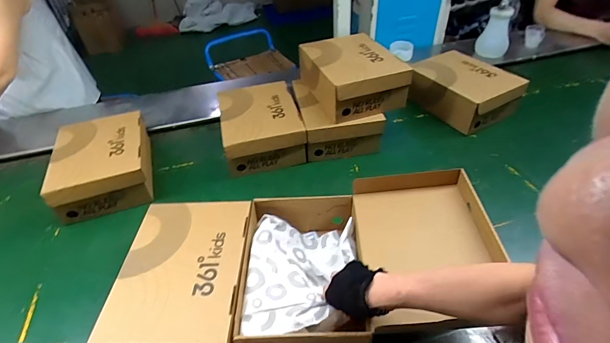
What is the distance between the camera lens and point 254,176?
940 mm

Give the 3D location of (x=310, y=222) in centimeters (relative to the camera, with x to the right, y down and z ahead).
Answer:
(1.2, 11.3, 76.8)

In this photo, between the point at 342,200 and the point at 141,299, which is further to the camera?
the point at 342,200

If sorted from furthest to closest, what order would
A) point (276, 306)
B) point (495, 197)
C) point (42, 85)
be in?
point (42, 85)
point (495, 197)
point (276, 306)

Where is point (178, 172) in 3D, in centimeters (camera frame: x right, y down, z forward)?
(-35.9, 0.2, 98.9)

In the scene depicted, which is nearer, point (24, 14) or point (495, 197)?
point (495, 197)

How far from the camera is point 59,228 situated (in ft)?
2.721

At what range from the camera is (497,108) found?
41.62 inches

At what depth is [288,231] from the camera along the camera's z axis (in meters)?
0.713

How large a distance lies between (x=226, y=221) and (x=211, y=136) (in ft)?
1.557

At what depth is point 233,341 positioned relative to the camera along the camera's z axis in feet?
1.703

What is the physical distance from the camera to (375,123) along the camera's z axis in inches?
36.93

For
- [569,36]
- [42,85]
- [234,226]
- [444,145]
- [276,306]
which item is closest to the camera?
[276,306]

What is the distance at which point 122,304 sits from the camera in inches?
22.05

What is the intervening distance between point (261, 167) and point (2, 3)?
2.747ft

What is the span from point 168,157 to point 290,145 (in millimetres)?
379

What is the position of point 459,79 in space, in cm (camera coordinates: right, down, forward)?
(47.7, -28.6, 107.8)

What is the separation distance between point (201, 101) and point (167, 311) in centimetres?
90.1

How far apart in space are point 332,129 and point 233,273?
47.4cm

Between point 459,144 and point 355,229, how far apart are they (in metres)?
0.501

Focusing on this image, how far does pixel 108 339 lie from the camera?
1.699ft

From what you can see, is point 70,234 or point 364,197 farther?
point 70,234

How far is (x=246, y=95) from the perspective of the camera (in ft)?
3.514
